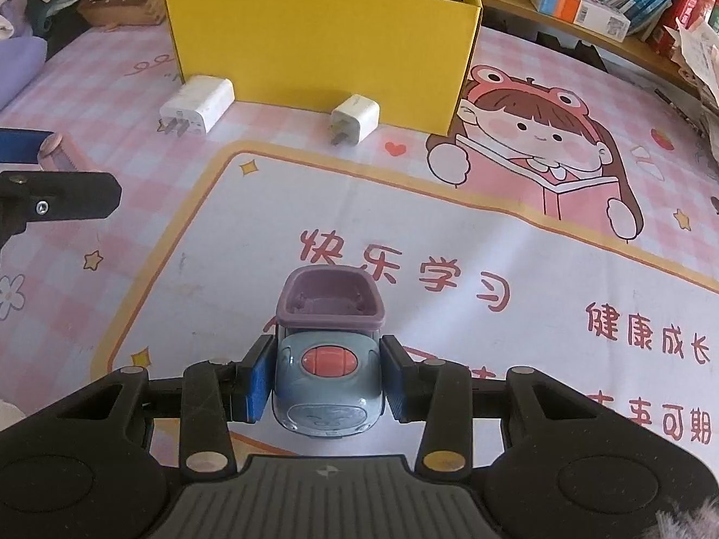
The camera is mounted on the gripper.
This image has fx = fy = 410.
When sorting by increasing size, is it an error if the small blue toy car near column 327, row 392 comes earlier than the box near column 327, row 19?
no
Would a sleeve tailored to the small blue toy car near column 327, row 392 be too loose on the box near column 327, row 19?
no
